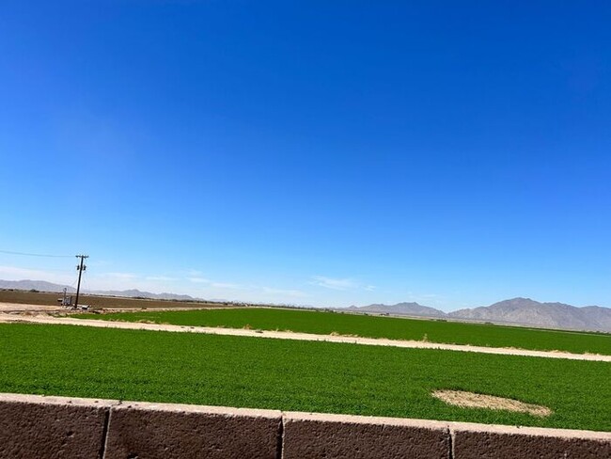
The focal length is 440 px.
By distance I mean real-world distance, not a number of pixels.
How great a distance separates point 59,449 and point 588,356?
151 ft

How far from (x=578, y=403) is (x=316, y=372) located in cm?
859

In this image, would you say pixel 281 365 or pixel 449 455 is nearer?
pixel 449 455

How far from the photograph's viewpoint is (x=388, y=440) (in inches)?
195

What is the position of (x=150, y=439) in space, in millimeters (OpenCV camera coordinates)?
(-1731, 2351, 4871)

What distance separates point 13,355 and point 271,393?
10.6 m

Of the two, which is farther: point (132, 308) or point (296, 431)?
point (132, 308)

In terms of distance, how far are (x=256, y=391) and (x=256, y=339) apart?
18416mm

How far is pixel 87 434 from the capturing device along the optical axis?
483 cm

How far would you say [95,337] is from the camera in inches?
954

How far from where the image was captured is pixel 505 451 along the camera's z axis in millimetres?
4957

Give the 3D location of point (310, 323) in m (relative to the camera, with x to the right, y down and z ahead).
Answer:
(0.80, 14.39, 66.94)

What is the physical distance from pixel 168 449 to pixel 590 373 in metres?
25.6

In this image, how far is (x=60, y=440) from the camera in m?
4.80

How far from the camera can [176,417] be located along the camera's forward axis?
4.93 metres

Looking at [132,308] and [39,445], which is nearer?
[39,445]

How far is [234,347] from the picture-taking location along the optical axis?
23547mm

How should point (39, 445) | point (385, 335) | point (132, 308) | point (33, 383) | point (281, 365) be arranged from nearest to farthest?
point (39, 445) → point (33, 383) → point (281, 365) → point (385, 335) → point (132, 308)

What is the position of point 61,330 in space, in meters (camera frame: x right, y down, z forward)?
(-15.12, 6.27, 26.98)

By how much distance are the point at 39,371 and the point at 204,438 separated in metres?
10.3

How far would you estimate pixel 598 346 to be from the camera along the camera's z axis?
5678 centimetres

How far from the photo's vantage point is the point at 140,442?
192 inches

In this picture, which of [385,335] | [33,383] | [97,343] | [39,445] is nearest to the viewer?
[39,445]
